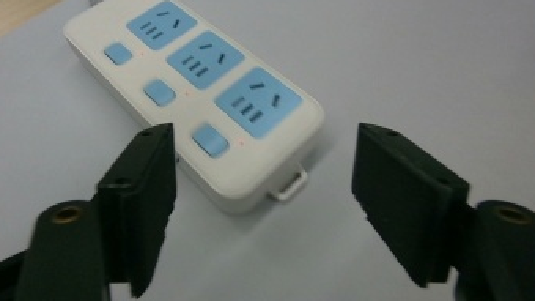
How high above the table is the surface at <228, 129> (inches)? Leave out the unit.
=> 1.2
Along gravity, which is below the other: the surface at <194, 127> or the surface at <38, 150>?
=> surface at <38, 150>
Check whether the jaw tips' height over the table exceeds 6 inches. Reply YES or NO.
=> NO
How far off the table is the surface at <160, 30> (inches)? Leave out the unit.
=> 1.2
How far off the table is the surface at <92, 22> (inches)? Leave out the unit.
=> 1.2
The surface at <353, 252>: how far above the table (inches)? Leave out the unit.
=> 0.0
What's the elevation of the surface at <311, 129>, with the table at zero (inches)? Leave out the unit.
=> 1.2
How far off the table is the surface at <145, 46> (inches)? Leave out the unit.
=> 1.2
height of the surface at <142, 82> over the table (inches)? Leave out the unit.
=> 1.2
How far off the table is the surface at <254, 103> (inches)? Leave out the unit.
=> 1.2
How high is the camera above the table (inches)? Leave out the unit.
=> 7.0
